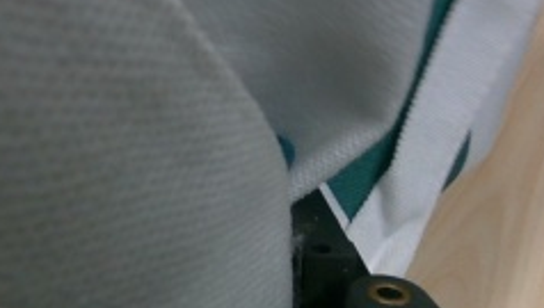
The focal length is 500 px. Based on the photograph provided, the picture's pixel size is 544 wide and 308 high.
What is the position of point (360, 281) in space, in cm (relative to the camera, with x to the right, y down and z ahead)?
(1.3, 1.9, 7.5)

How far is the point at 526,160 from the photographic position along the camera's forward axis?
0.242 m

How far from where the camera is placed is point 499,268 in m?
0.203

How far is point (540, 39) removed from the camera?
30.9 cm

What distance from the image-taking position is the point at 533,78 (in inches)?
11.19

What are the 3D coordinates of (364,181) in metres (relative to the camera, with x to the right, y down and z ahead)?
(0.024, 0.008, 0.136)

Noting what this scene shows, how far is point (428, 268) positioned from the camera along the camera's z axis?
0.202 metres

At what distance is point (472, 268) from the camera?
20.2 centimetres

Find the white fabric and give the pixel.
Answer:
[19,135]

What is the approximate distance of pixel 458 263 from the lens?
0.668 feet

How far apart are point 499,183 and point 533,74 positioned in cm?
8.8

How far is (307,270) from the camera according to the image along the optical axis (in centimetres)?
8.0
